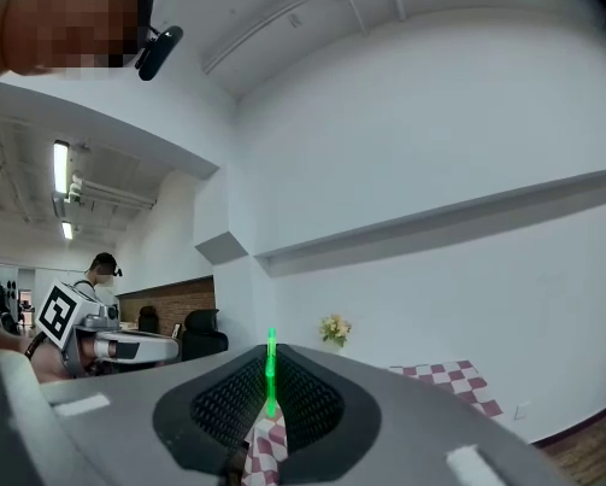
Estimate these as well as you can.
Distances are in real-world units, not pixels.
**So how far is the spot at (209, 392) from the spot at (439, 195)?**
Just about 0.96 m.

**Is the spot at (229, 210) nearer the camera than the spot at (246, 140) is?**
yes

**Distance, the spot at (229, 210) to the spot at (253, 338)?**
Approximately 0.81 m.

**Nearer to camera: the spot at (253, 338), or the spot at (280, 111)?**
The spot at (253, 338) is in front.

